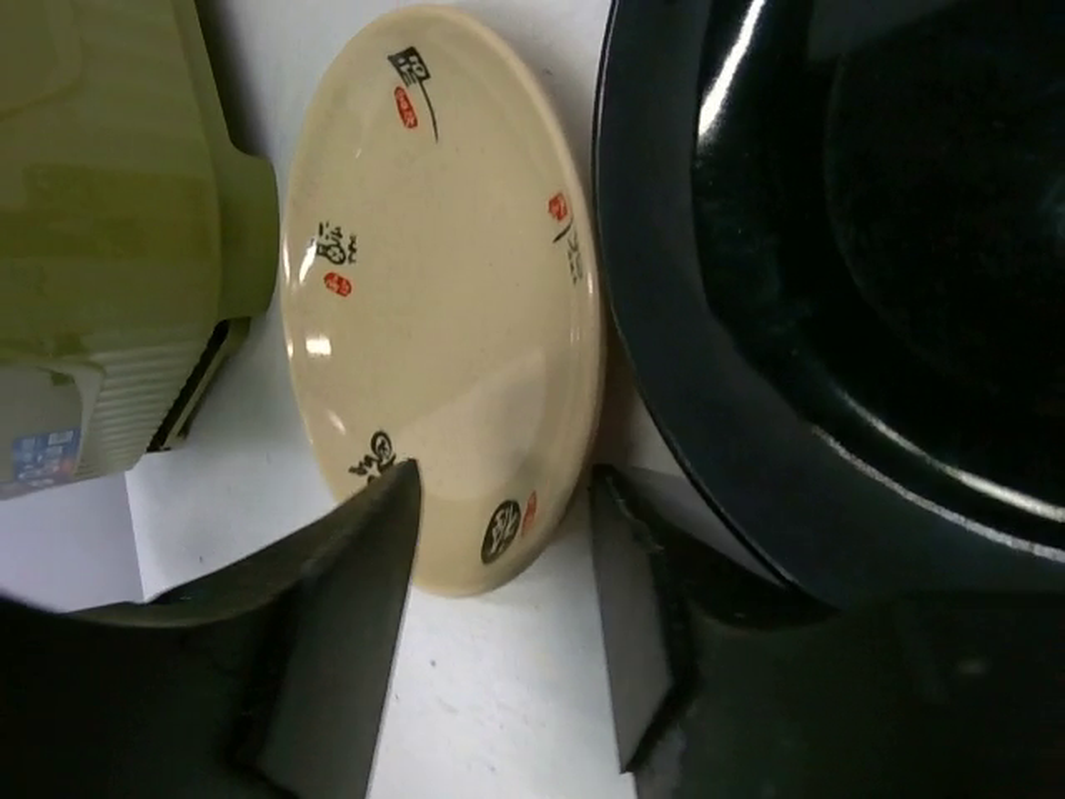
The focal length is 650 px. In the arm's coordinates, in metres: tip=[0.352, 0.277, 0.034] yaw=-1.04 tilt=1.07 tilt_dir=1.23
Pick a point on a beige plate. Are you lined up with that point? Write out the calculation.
Beige plate: at (441, 318)
Going straight down, the gripper lands at: (535, 476)
Error right in the image ≈ -0.045 m
Error up in the image ≈ 0.036 m
Image right, in the arm's axes = (cos(yaw), sin(yaw)) = (cos(-1.04), sin(-1.04)) = (0.506, -0.862)
Image up, in the arm's axes = (-sin(yaw), cos(yaw)) = (0.862, 0.506)
Move = error right × image right + error up × image up = -0.045 × (0.506, -0.862) + 0.036 × (0.862, 0.506) = (0.008, 0.057) m
New position = tip + move = (0.352, 0.277) + (0.008, 0.057) = (0.360, 0.334) m
Distance to move = √(0.008² + 0.057²) = 0.058 m
Lined up (within 0.02 m)? 0.058 ≥ 0.02, so no
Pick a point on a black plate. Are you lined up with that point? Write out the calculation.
Black plate: at (849, 283)
Going straight down, the gripper lands at: (535, 476)
Error right in the image ≈ 0.071 m
Error up in the image ≈ 0.043 m
Image right, in the arm's axes = (cos(yaw), sin(yaw)) = (cos(-1.04), sin(-1.04)) = (0.506, -0.862)
Image up, in the arm's axes = (-sin(yaw), cos(yaw)) = (0.862, 0.506)
Move = error right × image right + error up × image up = 0.071 × (0.506, -0.862) + 0.043 × (0.862, 0.506) = (0.073, -0.039) m
New position = tip + move = (0.352, 0.277) + (0.073, -0.039) = (0.425, 0.238) m
Distance to move = √(0.073² + (-0.039)²) = 0.083 m
Lined up (within 0.02 m)? 0.083 ≥ 0.02, so no
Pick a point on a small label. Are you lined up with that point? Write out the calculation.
Small label: at (42, 458)
Going straight down, the gripper lands at: (535, 476)
Error right in the image ≈ -0.329 m
Error up in the image ≈ -0.045 m (measured in the arm's xy plane; from this camera angle, the point appears above the landing spot)
Image right, in the arm's axes = (cos(yaw), sin(yaw)) = (cos(-1.04), sin(-1.04)) = (0.506, -0.862)
Image up, in the arm's axes = (-sin(yaw), cos(yaw)) = (0.862, 0.506)
Move = error right × image right + error up × image up = -0.329 × (0.506, -0.862) + (-0.045) × (0.862, 0.506) = (-0.205, 0.261) m
New position = tip + move = (0.352, 0.277) + (-0.205, 0.261) = (0.147, 0.538) m
Distance to move = √((-0.205)² + 0.261²) = 0.332 m
Lined up (within 0.02 m)? 0.332 ≥ 0.02, so no
